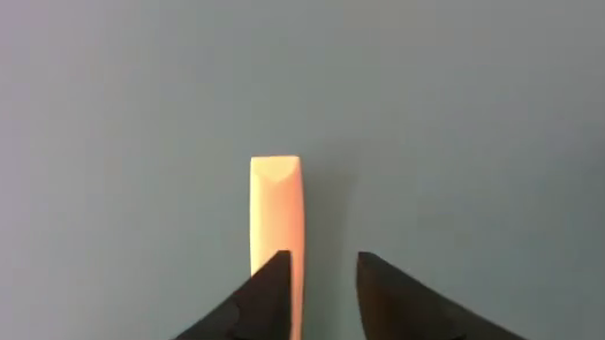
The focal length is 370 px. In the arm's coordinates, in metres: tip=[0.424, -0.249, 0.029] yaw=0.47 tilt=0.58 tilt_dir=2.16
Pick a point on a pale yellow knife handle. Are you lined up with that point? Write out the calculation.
Pale yellow knife handle: at (275, 210)
Where the gripper would land: (325, 271)
Gap right in the picture ≈ -0.017 m
Gap up in the picture ≈ 0.020 m
Picture right, in the arm's axes = (cos(yaw), sin(yaw)) = (cos(0.47), sin(0.47)) = (0.892, 0.453)
Picture up, in the arm's axes = (-sin(yaw), cos(yaw)) = (-0.453, 0.892)
Move = gap right × picture right + gap up × picture up = -0.017 × (0.892, 0.453) + 0.020 × (-0.453, 0.892) = (-0.024, 0.010) m
Target = tip + move = (0.424, -0.249) + (-0.024, 0.010) = (0.400, -0.239) m
Length of the move = √((-0.024)² + 0.010²) = 0.026 m
Lined up (within 0.02 m)? 0.026 ≥ 0.02, so no
